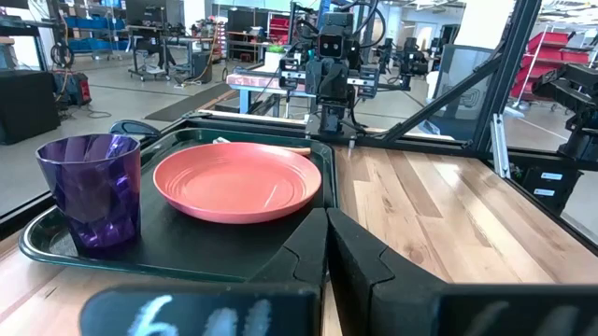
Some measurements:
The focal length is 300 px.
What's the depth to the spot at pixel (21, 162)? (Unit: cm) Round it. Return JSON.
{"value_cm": 245}
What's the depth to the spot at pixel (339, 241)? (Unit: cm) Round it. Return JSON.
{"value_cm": 8}
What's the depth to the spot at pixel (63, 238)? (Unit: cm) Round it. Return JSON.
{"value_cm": 34}
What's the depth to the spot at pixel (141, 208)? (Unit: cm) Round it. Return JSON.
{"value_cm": 42}
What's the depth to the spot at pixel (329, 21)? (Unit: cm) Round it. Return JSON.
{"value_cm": 59}
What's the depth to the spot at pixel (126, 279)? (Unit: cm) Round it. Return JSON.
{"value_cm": 30}
